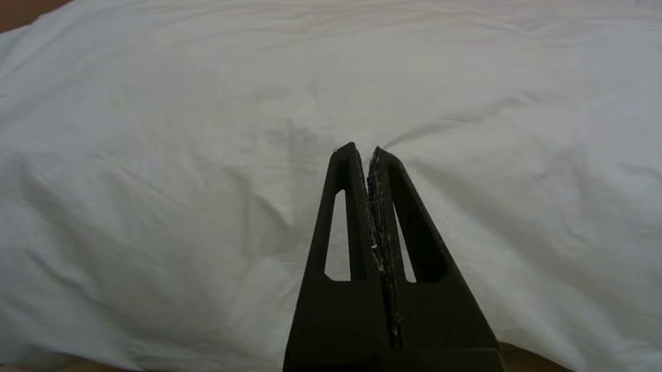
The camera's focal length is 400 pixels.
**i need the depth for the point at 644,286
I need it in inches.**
17.7 inches.

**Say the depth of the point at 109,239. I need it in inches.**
17.2 inches.

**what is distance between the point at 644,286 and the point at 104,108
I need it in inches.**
25.3 inches.

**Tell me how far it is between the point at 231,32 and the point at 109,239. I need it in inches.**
11.0 inches.

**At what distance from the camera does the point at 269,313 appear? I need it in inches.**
18.7 inches.

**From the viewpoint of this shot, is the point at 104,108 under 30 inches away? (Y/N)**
Y.

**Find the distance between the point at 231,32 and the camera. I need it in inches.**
19.3 inches.

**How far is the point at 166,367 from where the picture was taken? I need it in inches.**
20.9 inches.

